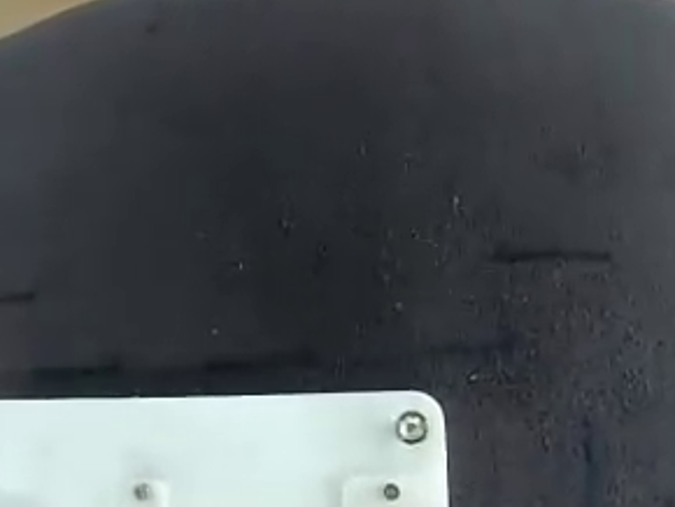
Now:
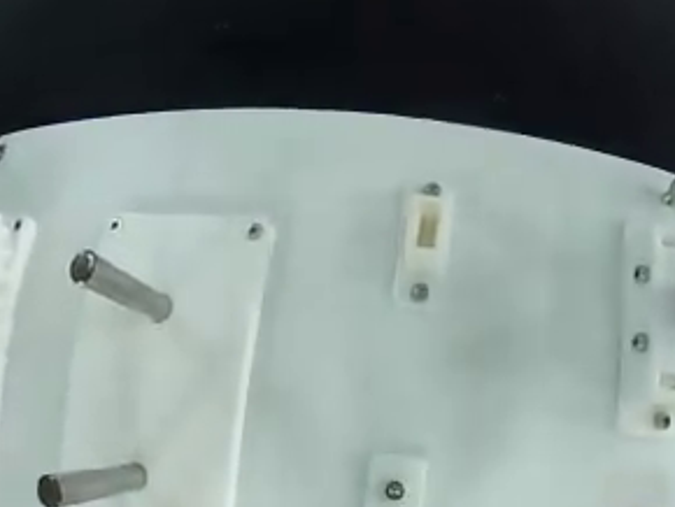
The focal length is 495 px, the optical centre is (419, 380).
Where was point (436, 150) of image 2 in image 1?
[152, 431]
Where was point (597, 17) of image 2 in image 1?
[341, 159]
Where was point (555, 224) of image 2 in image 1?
[265, 498]
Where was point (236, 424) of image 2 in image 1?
out of view
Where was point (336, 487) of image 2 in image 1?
out of view
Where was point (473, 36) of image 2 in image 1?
[189, 247]
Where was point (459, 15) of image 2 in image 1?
[177, 218]
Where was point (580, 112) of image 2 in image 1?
[305, 325]
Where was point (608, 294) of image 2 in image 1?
out of view
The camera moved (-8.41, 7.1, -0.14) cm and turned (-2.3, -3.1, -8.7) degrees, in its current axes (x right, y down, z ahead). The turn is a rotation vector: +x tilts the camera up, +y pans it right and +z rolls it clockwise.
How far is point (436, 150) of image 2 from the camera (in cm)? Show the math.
Match in image 1: (152, 431)
Lens distortion: too large to triangulate
Depth by eye: about 14.4 cm
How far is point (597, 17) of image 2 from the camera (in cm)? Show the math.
Match in image 1: (341, 159)
Lens distortion: too large to triangulate
Depth by eye: about 16.2 cm
